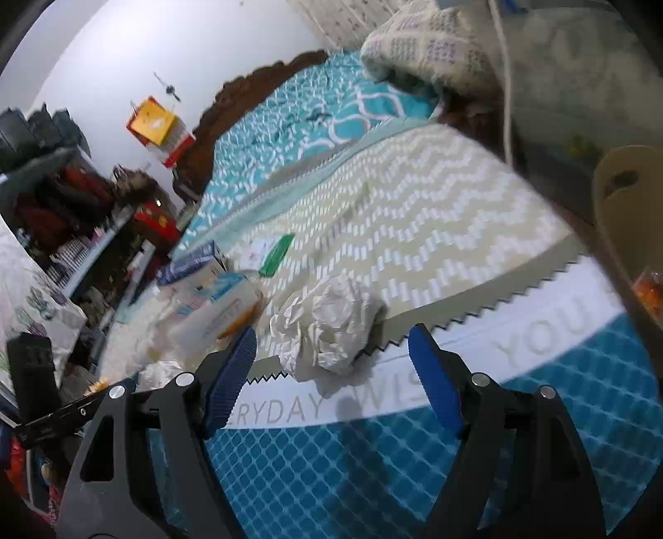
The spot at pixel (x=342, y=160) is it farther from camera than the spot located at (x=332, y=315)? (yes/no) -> Yes
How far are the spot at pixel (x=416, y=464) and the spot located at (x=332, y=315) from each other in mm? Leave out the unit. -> 96
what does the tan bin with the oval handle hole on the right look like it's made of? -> Plastic, by the look of it
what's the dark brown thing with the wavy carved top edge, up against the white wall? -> It looks like the headboard of a bed.
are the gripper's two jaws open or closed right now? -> They're open, with a wide gap between them.
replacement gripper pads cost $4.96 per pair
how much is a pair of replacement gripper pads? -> A pair costs $4.96.
